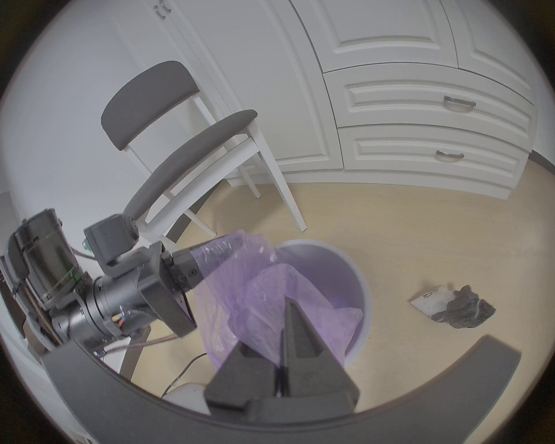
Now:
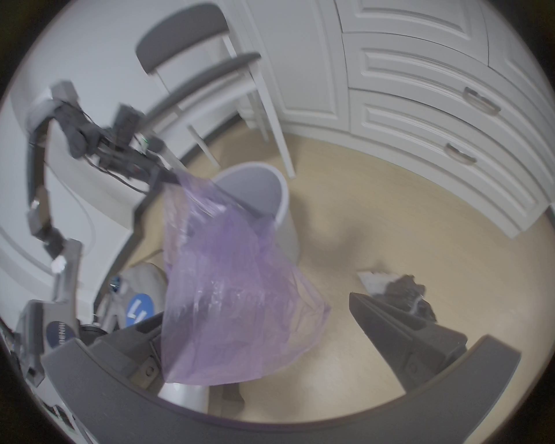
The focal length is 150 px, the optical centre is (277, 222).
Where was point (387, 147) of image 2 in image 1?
[382, 172]
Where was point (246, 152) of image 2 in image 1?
[240, 213]
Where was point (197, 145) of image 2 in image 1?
[185, 217]
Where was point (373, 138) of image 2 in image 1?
[367, 168]
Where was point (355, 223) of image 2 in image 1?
[387, 256]
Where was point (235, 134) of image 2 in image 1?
[220, 196]
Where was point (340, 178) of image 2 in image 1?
[351, 216]
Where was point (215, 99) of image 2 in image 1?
[216, 171]
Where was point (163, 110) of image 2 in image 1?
[156, 195]
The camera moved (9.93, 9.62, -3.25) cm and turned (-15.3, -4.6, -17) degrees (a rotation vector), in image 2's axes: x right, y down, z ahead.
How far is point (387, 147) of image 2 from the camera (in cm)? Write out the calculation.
Same point in image 1: (382, 172)
Lens distortion: too large to triangulate
Depth by eye ≈ 44.4 cm
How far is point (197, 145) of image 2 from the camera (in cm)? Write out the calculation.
Same point in image 1: (185, 217)
Lens distortion: too large to triangulate
Depth by eye ≈ 100.4 cm
